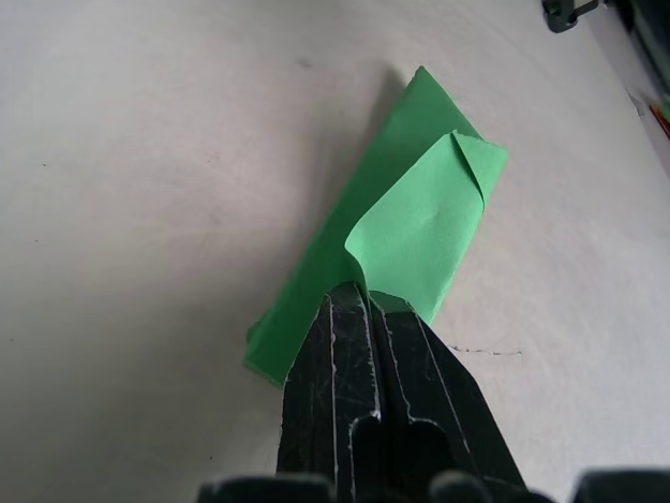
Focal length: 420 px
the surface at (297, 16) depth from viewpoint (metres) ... 0.166
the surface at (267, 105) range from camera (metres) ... 0.137
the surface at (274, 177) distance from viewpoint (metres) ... 0.126
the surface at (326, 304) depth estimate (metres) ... 0.080
